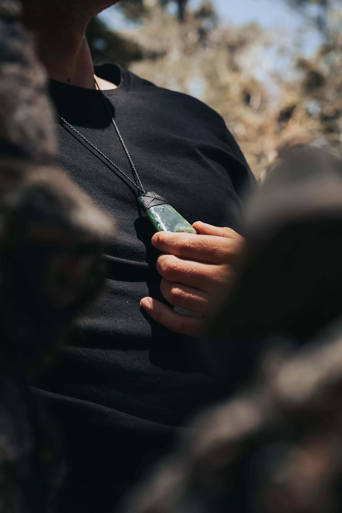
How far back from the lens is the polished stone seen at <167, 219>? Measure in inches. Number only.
19.3
